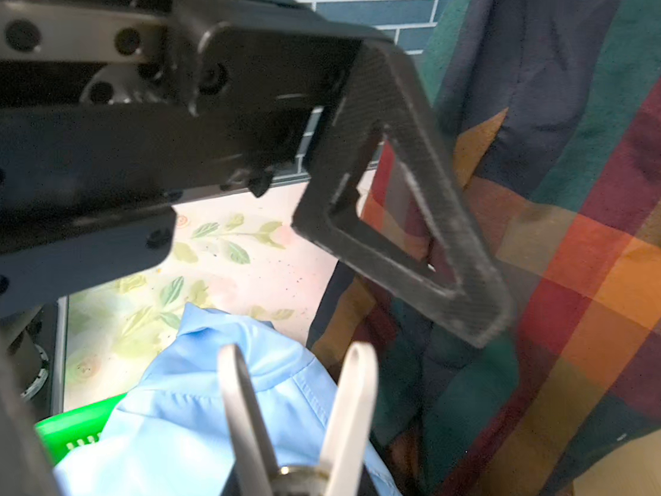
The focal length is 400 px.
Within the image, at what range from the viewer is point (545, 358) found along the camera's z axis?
30.1 centimetres

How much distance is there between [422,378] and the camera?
33.8cm

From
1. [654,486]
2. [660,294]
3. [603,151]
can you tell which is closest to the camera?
[603,151]

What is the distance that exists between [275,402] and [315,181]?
8.75 inches

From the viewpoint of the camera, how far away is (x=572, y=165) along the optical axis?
0.27 meters

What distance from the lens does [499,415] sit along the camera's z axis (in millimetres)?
306

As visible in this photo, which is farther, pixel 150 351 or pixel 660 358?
pixel 150 351

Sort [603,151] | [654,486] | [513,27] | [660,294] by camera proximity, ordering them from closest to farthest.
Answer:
1. [513,27]
2. [603,151]
3. [660,294]
4. [654,486]

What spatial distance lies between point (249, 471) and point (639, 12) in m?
0.27

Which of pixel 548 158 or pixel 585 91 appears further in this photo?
pixel 548 158

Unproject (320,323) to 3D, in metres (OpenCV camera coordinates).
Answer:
(-0.013, 0.075, 0.433)

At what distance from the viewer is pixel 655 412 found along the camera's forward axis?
0.896ft

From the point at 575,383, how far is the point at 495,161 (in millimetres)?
150

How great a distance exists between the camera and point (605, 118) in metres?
0.25

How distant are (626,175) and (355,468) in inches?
10.56

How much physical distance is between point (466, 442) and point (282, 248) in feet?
1.11

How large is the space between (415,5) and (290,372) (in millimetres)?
573

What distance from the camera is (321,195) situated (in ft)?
0.39

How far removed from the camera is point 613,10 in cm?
21.9

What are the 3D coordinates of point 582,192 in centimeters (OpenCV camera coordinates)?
(16.1, -3.4, 27.9)

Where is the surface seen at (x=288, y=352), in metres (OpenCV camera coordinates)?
(-0.035, 0.077, 0.318)

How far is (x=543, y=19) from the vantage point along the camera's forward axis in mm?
229

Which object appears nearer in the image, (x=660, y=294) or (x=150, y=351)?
(x=660, y=294)
